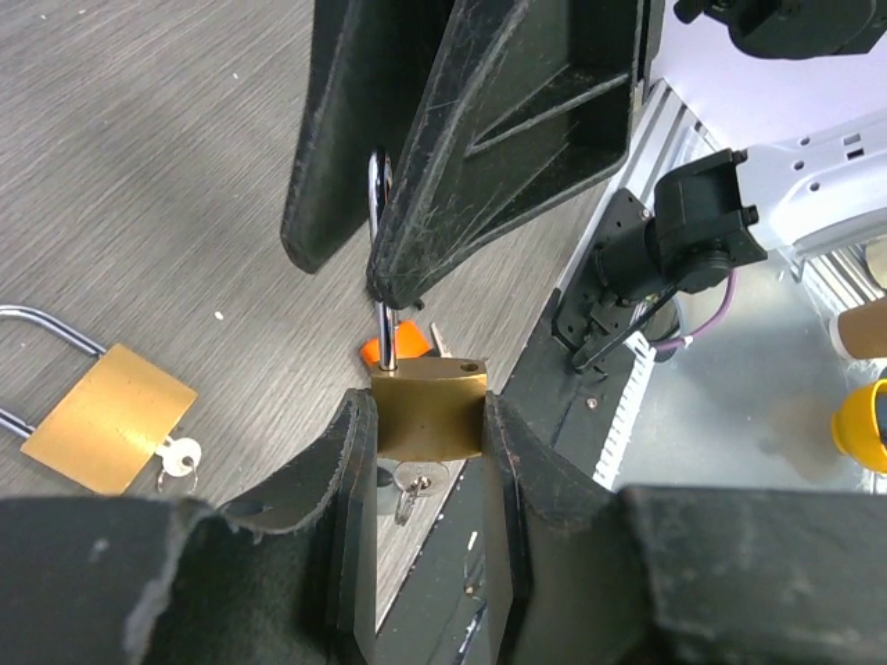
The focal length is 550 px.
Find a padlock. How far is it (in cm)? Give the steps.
Position in the image: (106, 428)
Edge pixels: (37, 460), (101, 347)
Apparent size = √((101 - 37)² + (460 - 347)²) = 130 px
True size ≈ 6.2 cm
Distance = focal length · true size / apparent size = 550 · 6.2 / 130 = 26.2 cm
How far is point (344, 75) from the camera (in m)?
0.123
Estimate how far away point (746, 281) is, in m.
0.640
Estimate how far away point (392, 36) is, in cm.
13.0
